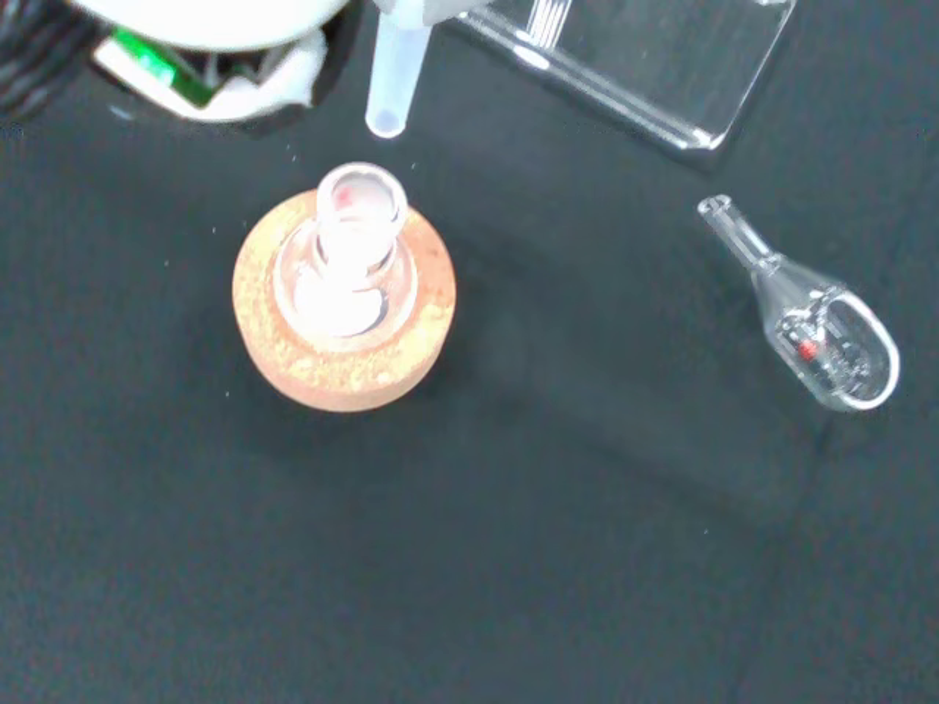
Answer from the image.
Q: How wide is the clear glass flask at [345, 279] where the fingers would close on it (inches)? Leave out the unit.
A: 1.8
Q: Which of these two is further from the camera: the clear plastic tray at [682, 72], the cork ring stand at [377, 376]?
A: clear plastic tray
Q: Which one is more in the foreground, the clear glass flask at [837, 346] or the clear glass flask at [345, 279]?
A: clear glass flask at [345, 279]
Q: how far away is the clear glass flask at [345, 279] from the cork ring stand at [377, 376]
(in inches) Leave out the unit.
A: 1.5
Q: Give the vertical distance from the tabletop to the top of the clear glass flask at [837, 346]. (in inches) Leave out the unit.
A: 0.9
